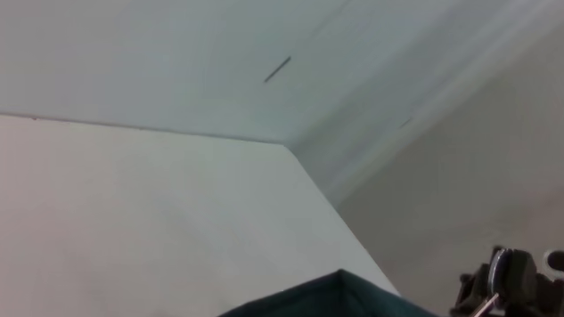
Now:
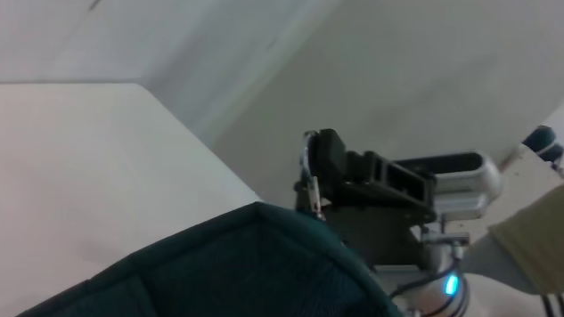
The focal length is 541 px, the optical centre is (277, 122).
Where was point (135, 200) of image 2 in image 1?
[278, 256]
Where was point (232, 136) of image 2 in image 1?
[350, 203]
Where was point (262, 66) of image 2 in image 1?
[393, 140]
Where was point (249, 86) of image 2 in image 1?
[377, 158]
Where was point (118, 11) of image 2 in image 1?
[286, 82]
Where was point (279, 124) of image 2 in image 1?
[400, 199]
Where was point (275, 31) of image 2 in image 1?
[413, 109]
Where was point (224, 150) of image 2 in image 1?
[341, 215]
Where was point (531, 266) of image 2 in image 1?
out of view
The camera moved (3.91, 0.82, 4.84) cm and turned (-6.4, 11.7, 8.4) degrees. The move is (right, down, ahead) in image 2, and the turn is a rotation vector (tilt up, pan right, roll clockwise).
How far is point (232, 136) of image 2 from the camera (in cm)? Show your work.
Match in image 1: (350, 203)
Lens distortion: small
With the camera's turn undone = (350, 203) rotated by (6.4, -11.7, -8.4) degrees = (246, 138)
Disparity in x = 246 - 232 = 14 px
Pixels from centre = 246 - 277 = -31 px
Depth = (focal length * move right - pixels from centre * move ahead) / disparity = (541 * 3.91 - (-31) * 4.84) / 14 = (2115.31 - (-150.04)) / 14 = 2265.35 / 14 = 161.8 cm
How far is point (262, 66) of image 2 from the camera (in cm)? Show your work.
Match in image 1: (393, 140)
Lens distortion: small
With the camera's turn undone = (393, 140) rotated by (6.4, -11.7, -8.4) degrees = (278, 71)
Disparity in x = 278 - 262 = 16 px
Pixels from centre = 278 - 277 = 1 px
Depth = (focal length * move right - pixels from centre * move ahead) / disparity = (541 * 3.91 - 1 * 4.84) / 16 = (2115.31 - 4.84) / 16 = 2110.47 / 16 = 131.9 cm
